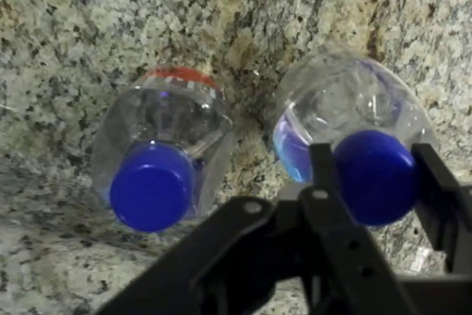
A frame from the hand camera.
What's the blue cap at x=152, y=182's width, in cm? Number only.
2.9

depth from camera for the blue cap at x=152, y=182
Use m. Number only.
0.171

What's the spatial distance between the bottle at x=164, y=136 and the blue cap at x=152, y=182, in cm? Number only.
3.7

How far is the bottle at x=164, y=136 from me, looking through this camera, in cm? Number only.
20.4

